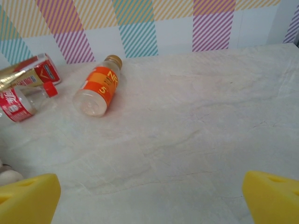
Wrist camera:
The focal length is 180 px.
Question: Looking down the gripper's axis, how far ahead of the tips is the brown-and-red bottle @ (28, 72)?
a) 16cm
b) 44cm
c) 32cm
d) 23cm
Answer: c) 32cm

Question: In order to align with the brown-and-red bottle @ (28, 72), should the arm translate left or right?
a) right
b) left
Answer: b) left

